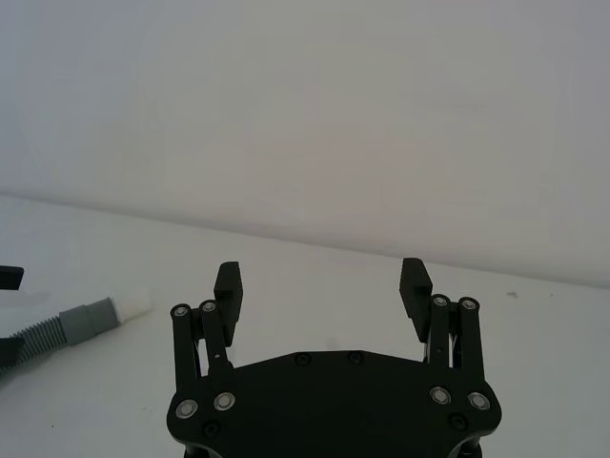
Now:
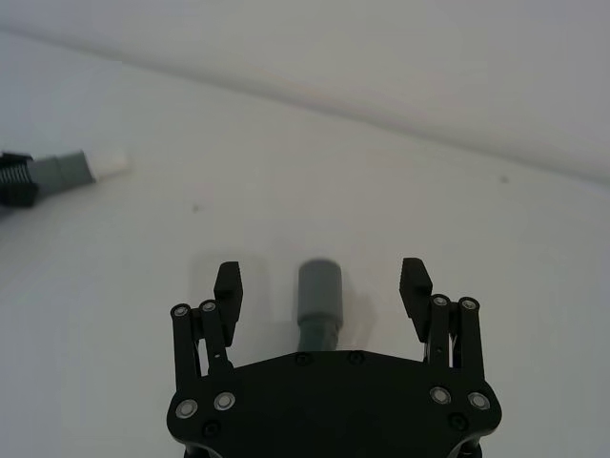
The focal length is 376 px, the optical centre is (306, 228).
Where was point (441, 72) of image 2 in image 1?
[425, 203]
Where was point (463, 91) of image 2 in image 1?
[448, 217]
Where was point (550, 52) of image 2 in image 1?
[514, 179]
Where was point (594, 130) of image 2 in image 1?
[573, 240]
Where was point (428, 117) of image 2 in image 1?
[421, 242]
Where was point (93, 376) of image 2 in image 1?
out of view
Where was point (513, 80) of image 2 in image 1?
[489, 204]
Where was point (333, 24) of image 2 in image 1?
[325, 173]
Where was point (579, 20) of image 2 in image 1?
[530, 154]
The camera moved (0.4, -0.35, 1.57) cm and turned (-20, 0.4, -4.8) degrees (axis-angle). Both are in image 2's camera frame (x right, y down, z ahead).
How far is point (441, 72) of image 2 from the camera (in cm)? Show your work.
Match in image 1: (425, 203)
Lens distortion: small
Without the rotation = (425, 203) rotated by (20, -0.4, 4.8) degrees = (440, 74)
Parallax in y = 74 - 72 = 2 px, too small to triangulate
Estimated depth: about 30.9 cm
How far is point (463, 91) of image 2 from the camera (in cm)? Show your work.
Match in image 1: (448, 217)
Lens distortion: small
Without the rotation = (448, 217) rotated by (20, -0.4, 4.8) degrees = (461, 92)
Parallax in x = 461 - 463 = -2 px, too small to triangulate
Estimated depth: about 31.4 cm
